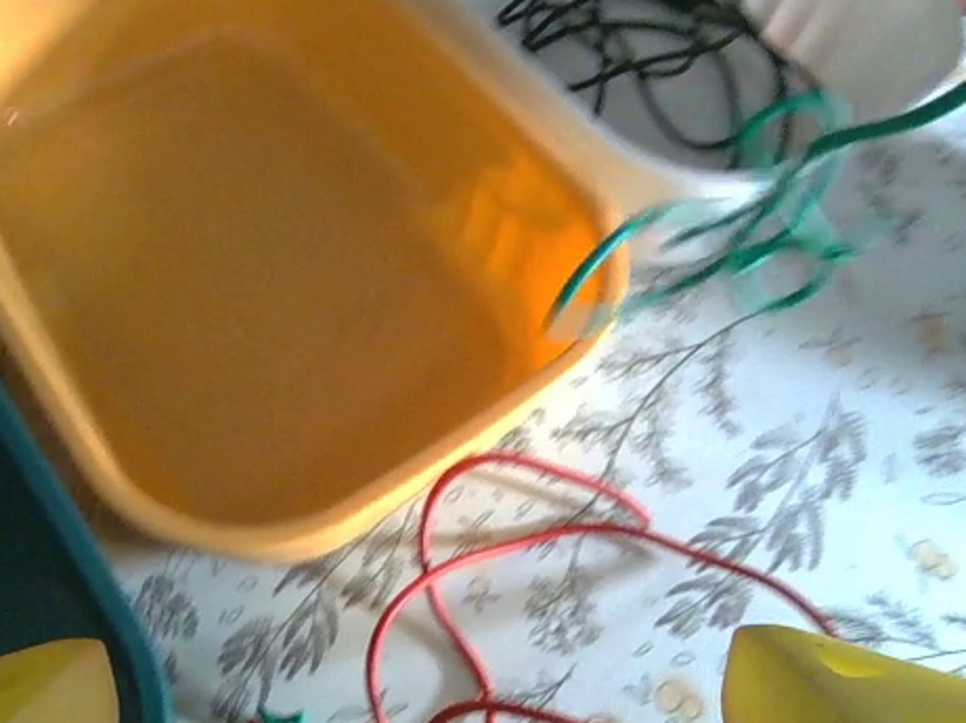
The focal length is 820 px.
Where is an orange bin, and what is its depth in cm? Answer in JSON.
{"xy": [267, 244], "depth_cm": 30.5}
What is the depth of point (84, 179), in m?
0.316
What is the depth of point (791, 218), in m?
0.318
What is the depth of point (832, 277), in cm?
30.9
